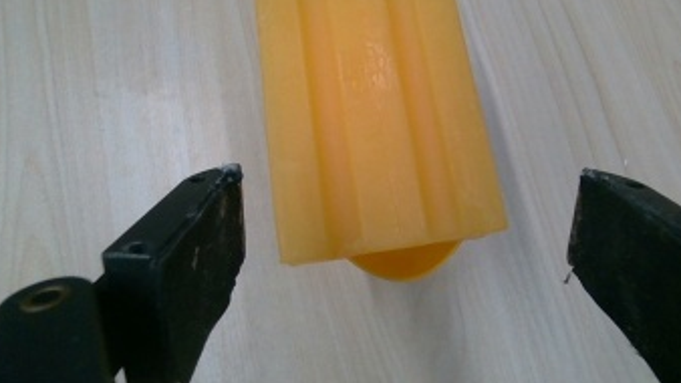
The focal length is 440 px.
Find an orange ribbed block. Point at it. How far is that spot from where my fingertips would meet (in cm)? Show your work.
Where the fingertips would meet: pixel (398, 182), depth: about 11.2 cm
Orange ribbed block: pixel (383, 174), depth: about 13.6 cm
Ahead = object depth - fingertip depth = 13.6 - 11.2 = 2.4 cm
Right of the fingertips: about -0.3 cm
Down from the fingertips: about -0.1 cm
Total distance = sqrt(ahead^2 + right^2 + down^2) = sqrt(2.4^2 + (-0.3)^2 + (-0.1)^2) = 2.4 cm
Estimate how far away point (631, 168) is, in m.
0.231
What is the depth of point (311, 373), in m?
0.200
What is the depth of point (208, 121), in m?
0.232
